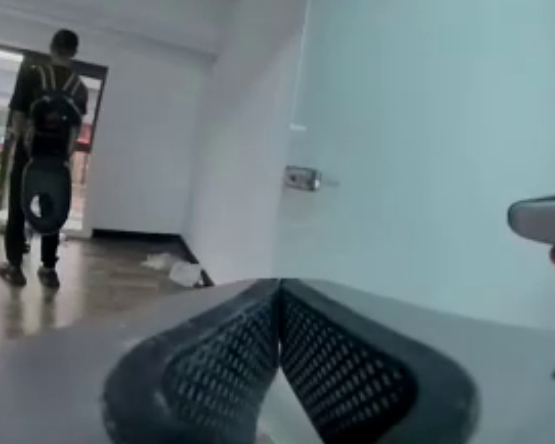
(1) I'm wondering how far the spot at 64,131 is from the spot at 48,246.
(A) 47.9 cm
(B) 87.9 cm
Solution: B
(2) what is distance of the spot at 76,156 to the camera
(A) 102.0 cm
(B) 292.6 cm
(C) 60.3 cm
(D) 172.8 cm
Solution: B
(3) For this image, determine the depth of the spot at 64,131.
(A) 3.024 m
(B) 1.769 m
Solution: B
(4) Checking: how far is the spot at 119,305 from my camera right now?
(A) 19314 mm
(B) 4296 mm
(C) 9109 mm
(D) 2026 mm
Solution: D
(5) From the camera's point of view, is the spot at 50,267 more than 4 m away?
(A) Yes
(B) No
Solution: B
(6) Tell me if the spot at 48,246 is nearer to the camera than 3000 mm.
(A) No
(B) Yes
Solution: B
